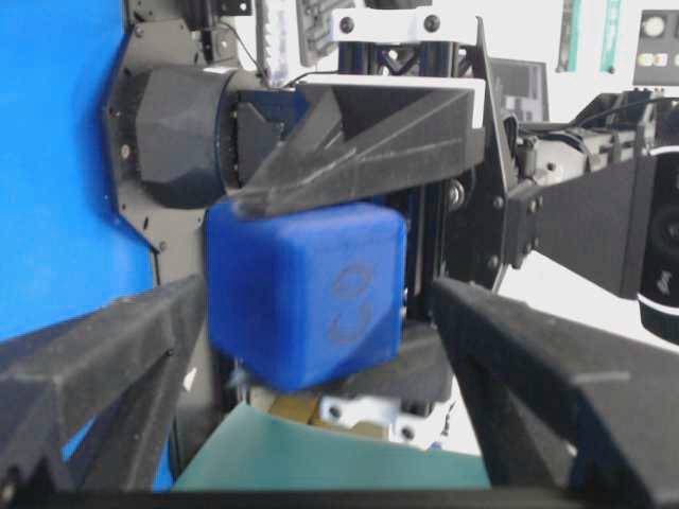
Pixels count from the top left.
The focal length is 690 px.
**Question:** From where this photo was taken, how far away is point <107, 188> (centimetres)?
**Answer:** About 55.9 cm.

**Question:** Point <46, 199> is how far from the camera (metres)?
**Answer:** 0.490 m.

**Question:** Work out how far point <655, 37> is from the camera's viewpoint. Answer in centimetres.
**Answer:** Approximately 233.0 cm.

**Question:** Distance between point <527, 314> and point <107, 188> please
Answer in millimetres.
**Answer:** Approximately 495 mm.

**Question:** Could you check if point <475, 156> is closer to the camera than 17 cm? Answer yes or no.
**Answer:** No.

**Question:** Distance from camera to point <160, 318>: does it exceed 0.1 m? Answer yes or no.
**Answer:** Yes.

